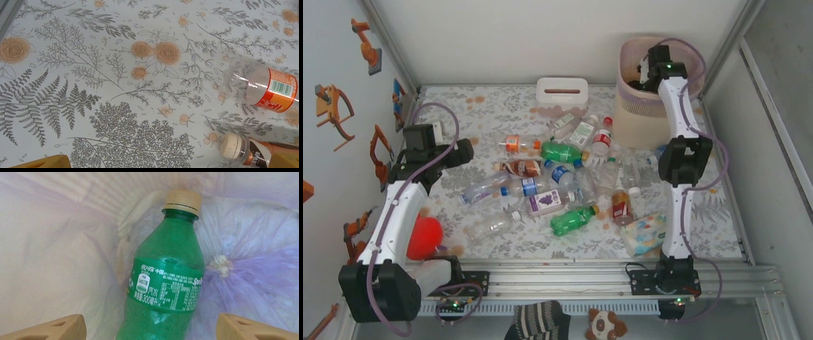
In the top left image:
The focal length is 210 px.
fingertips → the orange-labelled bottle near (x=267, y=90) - 8.6 inches
